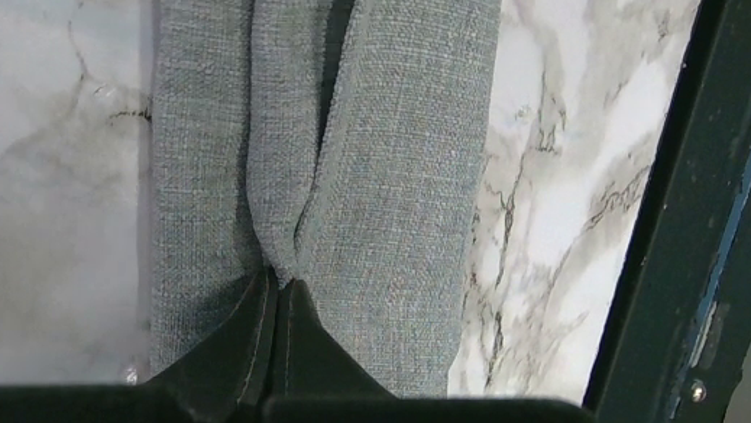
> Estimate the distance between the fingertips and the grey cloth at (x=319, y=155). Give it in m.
0.037
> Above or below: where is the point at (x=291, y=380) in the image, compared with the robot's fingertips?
below
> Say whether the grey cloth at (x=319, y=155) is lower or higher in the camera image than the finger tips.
higher
